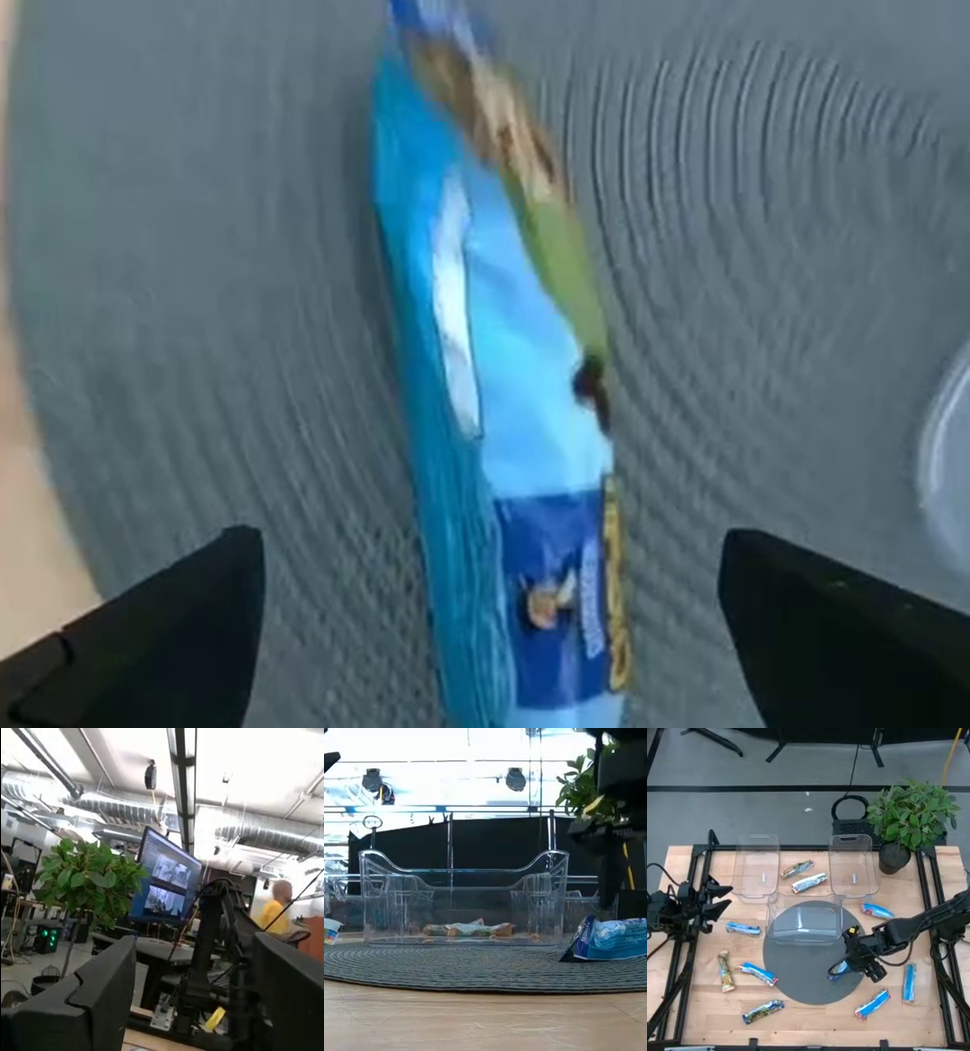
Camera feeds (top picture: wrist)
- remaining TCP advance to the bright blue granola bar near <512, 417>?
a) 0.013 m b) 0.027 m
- a) 0.013 m
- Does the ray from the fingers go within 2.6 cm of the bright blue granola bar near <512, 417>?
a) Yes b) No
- a) Yes
